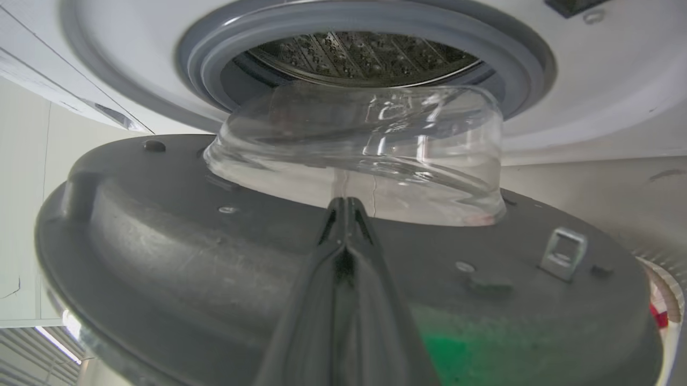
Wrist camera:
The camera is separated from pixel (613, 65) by 16.1 cm.
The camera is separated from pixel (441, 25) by 14.7 cm.
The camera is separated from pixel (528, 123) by 29.1 cm.
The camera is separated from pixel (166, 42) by 16.8 cm.
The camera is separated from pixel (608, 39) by 13.9 cm.
